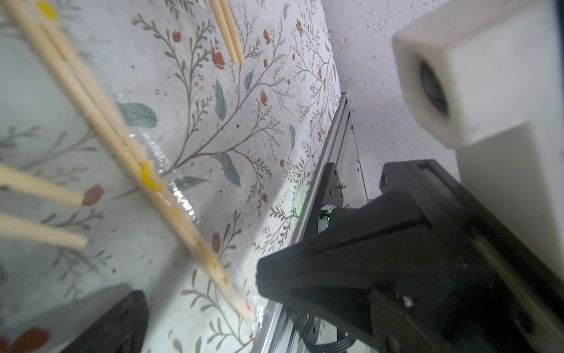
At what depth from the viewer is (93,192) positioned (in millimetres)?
80

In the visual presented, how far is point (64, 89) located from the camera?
0.243ft

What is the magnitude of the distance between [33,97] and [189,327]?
108mm

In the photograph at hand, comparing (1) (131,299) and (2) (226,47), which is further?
(2) (226,47)

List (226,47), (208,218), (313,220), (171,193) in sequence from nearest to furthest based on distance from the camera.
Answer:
(171,193), (208,218), (226,47), (313,220)

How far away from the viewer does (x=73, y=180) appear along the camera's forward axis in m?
0.075

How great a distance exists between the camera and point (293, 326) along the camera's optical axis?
203 mm

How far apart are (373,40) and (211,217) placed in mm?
440

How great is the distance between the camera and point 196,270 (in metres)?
0.118

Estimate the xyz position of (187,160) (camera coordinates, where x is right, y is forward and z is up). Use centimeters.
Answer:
(-5.1, 12.0, 0.8)

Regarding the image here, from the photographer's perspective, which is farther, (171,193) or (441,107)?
(171,193)

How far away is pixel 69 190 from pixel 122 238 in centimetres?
2.5

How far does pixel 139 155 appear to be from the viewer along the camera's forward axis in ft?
0.315

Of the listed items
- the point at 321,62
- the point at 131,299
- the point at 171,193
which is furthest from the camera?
the point at 321,62

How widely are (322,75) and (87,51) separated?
31.9 cm

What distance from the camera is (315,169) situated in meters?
0.301

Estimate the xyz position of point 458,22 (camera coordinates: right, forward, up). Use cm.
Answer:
(4.2, 5.8, 3.5)

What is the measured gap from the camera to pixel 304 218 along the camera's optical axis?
0.252m

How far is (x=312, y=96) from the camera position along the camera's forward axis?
0.314 meters

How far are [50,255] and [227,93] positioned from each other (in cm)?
12.1

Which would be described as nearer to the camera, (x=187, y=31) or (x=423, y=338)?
(x=423, y=338)

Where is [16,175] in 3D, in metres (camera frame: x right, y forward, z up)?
(-0.079, 0.063, 0.000)

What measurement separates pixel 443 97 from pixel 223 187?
11.6 centimetres
